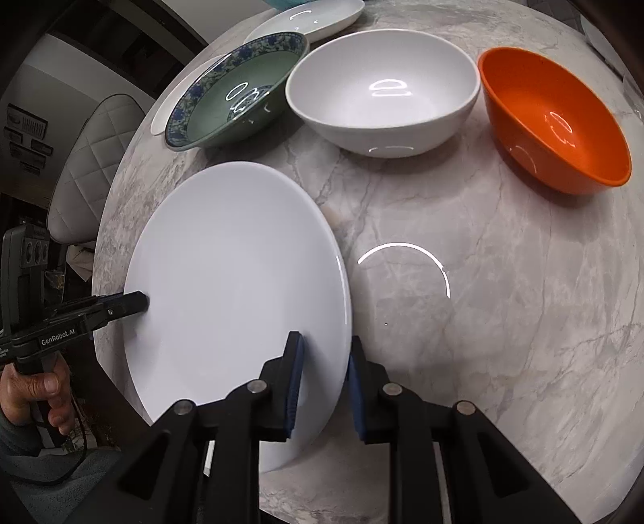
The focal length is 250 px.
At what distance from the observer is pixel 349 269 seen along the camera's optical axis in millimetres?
138

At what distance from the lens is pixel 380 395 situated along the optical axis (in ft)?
0.244

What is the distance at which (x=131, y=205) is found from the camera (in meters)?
0.263

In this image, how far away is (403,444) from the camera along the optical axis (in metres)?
0.053

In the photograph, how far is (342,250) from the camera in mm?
141

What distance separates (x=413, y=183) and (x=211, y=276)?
0.149 metres

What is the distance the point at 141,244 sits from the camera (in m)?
0.185

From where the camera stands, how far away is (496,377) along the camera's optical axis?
10.0 centimetres

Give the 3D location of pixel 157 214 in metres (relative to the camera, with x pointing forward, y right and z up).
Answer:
(0.179, -0.148, 0.058)

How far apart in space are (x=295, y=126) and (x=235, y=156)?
0.060 metres

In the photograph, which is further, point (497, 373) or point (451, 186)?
point (451, 186)

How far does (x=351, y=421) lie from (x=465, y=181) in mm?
154

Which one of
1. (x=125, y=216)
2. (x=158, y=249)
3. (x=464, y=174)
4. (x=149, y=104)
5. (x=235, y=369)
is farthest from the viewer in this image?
(x=149, y=104)

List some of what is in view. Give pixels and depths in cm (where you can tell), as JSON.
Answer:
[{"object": "large white plate", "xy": [233, 262], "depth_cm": 15.9}, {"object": "marble table", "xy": [483, 282], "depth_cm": 11.1}, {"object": "white bowl", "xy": [382, 88], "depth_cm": 14.9}, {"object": "blue-patterned green bowl", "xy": [238, 96], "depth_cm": 19.3}, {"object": "orange bowl", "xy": [555, 120]}]

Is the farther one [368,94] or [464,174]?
[368,94]

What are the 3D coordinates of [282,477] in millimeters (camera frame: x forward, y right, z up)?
(132, -29, -140)

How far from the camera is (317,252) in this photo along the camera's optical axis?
12.3 cm

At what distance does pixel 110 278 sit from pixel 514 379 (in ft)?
1.467
